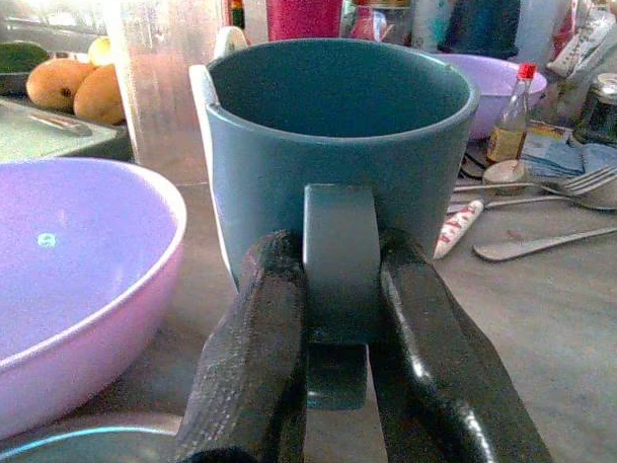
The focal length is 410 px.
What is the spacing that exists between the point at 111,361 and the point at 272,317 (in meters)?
0.084

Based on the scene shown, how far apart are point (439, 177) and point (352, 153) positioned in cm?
2.8

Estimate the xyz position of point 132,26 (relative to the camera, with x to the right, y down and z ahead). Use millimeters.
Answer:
(-108, -126, 246)

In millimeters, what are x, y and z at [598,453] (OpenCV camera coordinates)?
(99, 75, 141)

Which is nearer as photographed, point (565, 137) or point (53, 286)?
point (53, 286)

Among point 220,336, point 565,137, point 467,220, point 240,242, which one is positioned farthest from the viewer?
point 565,137

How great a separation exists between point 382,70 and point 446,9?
0.410m

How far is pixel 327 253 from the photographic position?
74mm

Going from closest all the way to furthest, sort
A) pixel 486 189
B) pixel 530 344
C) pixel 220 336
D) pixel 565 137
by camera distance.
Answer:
pixel 220 336 → pixel 530 344 → pixel 486 189 → pixel 565 137

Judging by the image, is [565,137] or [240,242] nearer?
[240,242]

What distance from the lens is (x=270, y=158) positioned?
0.272 ft

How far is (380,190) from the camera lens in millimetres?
86

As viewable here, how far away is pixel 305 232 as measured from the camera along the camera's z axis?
0.078m

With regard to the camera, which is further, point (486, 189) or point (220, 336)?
point (486, 189)

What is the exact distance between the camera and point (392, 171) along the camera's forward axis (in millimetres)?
83

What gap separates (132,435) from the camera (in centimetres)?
11.5

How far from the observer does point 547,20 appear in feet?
1.433

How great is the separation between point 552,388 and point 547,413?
1.4cm

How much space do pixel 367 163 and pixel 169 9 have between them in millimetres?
223

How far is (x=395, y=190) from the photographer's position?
87 millimetres

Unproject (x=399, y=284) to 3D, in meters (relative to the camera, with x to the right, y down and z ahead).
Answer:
(0.016, 0.009, 0.071)

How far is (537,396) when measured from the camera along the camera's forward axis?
160 mm

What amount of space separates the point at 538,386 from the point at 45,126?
42.0 centimetres
